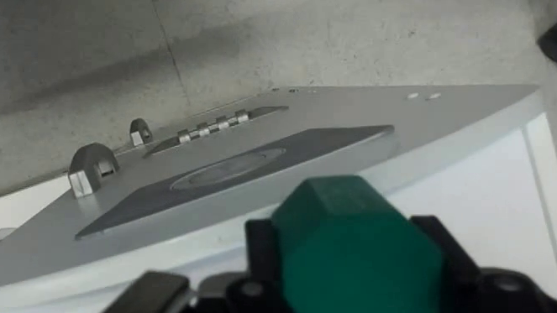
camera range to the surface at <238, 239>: 19.9 cm.
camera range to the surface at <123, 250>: 20.6 cm.
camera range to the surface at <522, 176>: 25.5 cm.
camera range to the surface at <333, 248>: 14.5 cm.
